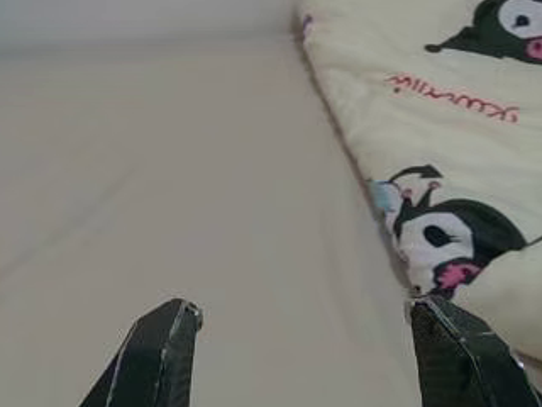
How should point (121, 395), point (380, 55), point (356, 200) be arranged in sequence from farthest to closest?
point (380, 55)
point (356, 200)
point (121, 395)

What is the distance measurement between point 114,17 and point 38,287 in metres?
0.44

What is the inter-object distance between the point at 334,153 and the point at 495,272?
261 millimetres

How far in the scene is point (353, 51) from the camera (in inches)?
33.02

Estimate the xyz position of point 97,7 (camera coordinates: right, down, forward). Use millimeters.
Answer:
(-228, -255, 901)

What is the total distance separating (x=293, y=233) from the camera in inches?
26.03

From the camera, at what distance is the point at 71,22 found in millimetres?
905

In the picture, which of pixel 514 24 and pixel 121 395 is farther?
pixel 514 24

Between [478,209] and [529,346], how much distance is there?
0.12 m

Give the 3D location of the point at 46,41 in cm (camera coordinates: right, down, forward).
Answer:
(-29.8, -21.4, 91.3)

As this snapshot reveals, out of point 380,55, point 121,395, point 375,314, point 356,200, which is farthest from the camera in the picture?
point 380,55

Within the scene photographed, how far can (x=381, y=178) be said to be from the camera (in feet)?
2.21

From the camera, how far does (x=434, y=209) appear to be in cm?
61.5

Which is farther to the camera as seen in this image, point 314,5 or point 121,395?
point 314,5

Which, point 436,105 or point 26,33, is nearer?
point 436,105

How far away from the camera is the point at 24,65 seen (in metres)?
0.88

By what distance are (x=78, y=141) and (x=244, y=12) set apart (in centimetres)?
31.1

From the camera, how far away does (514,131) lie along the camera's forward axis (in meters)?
0.72

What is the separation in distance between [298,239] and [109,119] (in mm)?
296

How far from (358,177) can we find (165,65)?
1.043 ft

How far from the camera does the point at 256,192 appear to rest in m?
0.71

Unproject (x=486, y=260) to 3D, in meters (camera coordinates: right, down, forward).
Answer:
(0.176, 0.047, 0.569)

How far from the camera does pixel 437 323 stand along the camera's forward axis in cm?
10.1
